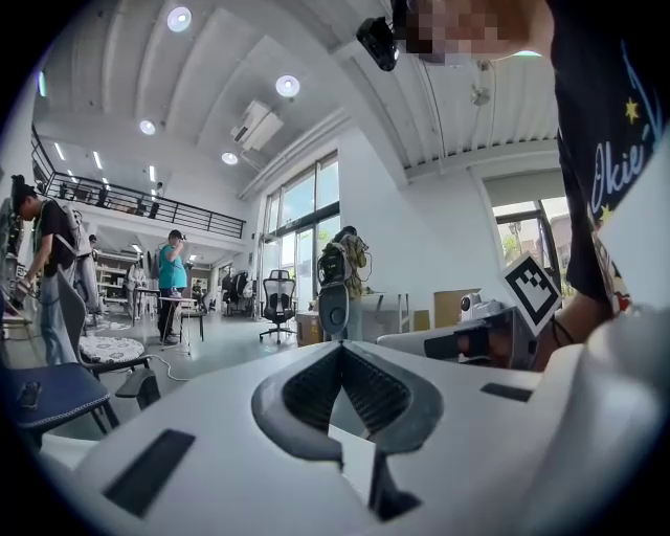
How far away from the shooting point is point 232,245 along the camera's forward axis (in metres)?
4.969

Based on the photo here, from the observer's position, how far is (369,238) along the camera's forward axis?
8.089 feet

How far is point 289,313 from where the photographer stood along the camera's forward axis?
2367 mm

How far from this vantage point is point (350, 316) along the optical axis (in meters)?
1.437

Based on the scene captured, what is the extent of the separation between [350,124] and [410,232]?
10.007ft

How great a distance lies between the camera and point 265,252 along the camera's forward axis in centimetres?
409.7

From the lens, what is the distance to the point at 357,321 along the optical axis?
4.699 feet

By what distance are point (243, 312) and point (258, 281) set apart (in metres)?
1.614

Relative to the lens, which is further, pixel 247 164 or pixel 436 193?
pixel 247 164

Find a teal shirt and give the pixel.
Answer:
(171, 282)

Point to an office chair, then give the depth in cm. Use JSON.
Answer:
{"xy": [277, 297], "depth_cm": 233.9}

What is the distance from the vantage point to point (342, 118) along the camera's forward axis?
286.6cm

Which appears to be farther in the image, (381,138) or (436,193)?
(436,193)

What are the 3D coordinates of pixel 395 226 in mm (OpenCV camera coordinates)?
(864, -552, 2239)

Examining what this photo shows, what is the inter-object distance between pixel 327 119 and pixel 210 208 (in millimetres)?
4634

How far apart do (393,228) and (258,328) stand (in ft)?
10.528

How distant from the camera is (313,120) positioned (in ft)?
10.810

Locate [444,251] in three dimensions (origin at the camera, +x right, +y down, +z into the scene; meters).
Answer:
(1.393, -0.155, 1.821)

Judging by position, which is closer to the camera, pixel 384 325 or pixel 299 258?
pixel 384 325
